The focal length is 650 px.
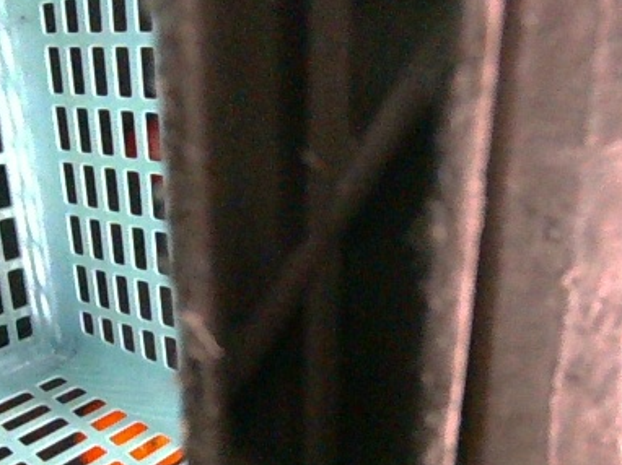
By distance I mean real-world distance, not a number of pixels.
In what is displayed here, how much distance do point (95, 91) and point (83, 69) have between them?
0.040ft

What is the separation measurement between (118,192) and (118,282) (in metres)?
0.048

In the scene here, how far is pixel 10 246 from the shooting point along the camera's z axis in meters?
0.331

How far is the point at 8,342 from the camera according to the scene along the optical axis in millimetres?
340

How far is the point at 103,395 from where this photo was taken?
33.1 cm

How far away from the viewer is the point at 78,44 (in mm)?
306

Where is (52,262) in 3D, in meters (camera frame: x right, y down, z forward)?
(-0.140, 0.016, 0.347)

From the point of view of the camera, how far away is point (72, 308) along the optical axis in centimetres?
35.6

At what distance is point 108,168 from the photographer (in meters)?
0.318

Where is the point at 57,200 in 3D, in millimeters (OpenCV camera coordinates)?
(-133, -16, 341)

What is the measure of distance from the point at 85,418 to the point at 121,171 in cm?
12.3

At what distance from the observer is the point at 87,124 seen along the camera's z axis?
318 mm

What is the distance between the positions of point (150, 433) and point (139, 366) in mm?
46

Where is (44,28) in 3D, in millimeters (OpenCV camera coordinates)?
(-126, -97, 312)

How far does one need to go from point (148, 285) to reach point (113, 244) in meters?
0.029

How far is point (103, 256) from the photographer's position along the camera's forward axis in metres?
0.337

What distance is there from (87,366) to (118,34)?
173 millimetres

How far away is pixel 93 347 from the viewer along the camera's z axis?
35.6 centimetres
